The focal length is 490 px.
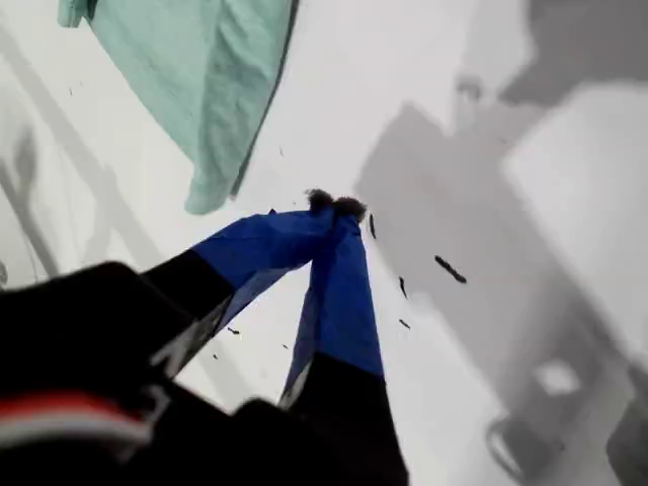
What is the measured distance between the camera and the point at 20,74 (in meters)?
0.464

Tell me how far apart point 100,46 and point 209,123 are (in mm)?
144

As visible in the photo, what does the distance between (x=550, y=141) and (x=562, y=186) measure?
0.016m

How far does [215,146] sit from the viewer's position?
0.268 meters

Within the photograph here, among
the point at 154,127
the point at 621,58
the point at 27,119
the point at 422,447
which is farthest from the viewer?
the point at 27,119

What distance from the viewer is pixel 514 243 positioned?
0.611ft

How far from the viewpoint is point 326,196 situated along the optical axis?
238 mm

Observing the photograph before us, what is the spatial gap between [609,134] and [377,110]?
88mm

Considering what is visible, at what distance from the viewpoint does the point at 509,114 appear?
17.7 centimetres

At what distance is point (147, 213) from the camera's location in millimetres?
359

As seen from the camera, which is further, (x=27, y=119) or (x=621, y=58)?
(x=27, y=119)

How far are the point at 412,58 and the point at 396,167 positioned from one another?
0.142 ft

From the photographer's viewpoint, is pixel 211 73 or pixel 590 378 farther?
pixel 211 73

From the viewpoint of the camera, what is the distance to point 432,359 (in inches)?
8.65

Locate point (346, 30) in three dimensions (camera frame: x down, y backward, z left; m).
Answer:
(-0.090, -0.212, -0.011)

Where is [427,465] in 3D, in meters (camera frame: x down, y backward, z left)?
(0.104, -0.235, -0.050)

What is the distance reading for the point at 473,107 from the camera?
0.185 metres

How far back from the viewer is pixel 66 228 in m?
0.467

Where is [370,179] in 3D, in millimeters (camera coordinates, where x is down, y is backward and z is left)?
(-28, -220, -22)

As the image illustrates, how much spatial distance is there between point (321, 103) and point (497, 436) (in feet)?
0.537

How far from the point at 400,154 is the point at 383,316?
0.076m

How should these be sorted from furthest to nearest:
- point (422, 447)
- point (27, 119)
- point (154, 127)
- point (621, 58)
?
point (27, 119) → point (154, 127) → point (422, 447) → point (621, 58)

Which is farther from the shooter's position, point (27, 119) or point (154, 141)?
point (27, 119)
